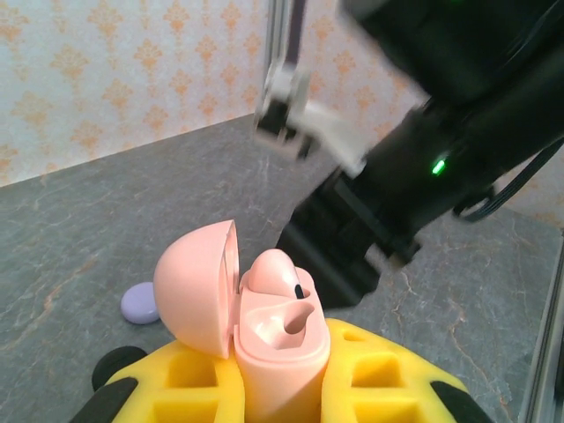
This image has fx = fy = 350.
Quick one: the surface at <144, 63> or the pale pink charging case at pixel <282, 345>, which is farther out from the camera?
surface at <144, 63>
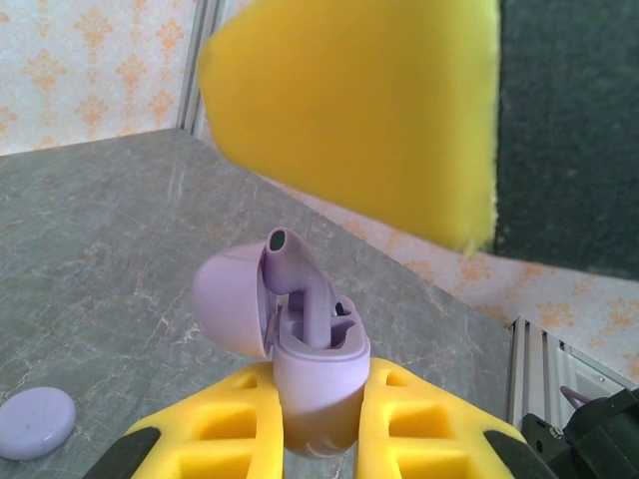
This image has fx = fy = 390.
Quick one: the lavender charging case at pixel <315, 363> or the lavender disc at pixel <35, 422>, which is farther out from the camera?
lavender disc
